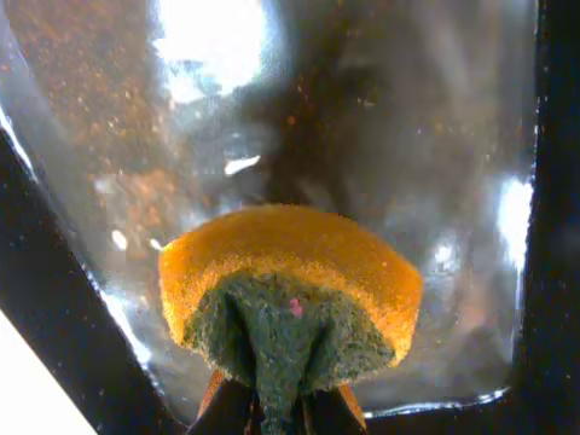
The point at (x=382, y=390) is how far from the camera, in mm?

193

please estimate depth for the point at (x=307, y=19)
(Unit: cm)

11.4

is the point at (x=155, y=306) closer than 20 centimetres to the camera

Yes.

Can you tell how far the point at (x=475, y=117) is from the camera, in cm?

12.6

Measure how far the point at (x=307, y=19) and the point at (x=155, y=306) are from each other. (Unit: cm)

12.8

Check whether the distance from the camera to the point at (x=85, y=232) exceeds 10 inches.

No.

